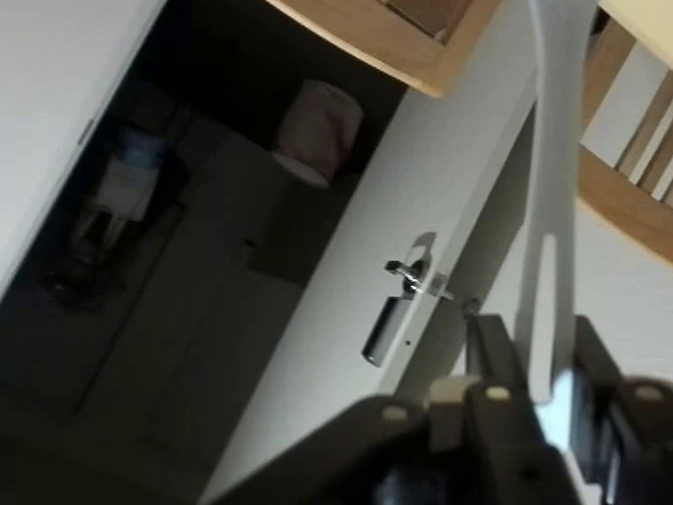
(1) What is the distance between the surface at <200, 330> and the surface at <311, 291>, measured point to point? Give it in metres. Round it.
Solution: About 2.5 metres
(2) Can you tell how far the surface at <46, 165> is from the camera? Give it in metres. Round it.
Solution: About 2.3 metres
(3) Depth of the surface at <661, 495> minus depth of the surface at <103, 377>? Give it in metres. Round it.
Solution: About -4.7 metres
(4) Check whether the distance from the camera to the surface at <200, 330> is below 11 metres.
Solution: Yes
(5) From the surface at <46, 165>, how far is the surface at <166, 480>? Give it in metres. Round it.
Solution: About 3.2 metres
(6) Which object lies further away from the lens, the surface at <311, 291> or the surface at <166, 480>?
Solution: The surface at <166, 480>
